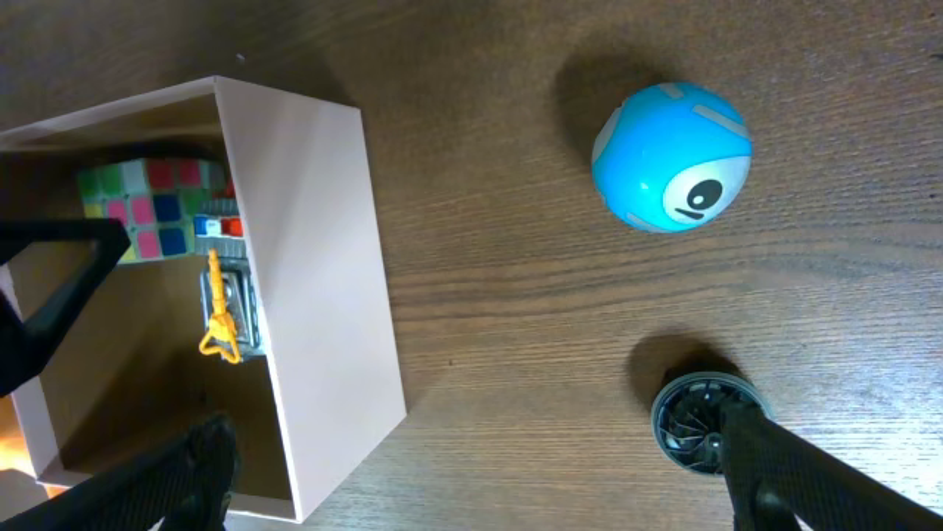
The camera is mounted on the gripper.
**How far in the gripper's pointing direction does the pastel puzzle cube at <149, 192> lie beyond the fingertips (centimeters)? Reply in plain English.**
Along the gripper's pointing direction, the pastel puzzle cube at <149, 192> lies ahead of the fingertips by 17.8 cm.

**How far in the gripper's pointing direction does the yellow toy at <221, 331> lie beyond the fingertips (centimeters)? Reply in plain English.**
Along the gripper's pointing direction, the yellow toy at <221, 331> lies ahead of the fingertips by 12.4 cm.

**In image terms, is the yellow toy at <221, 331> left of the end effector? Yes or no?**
Yes.

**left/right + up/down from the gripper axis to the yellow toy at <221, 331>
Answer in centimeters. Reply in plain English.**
To center the yellow toy at <221, 331> on the tool axis, the gripper moves 12.0 cm to the left and 5.4 cm down.

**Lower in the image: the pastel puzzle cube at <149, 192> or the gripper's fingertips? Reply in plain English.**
The gripper's fingertips are lower in the image.

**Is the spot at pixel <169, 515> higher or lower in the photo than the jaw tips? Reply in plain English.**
The spot at pixel <169, 515> is lower in the photo.

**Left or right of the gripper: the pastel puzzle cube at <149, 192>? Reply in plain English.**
With respect to the fingers, the pastel puzzle cube at <149, 192> is located on the left.

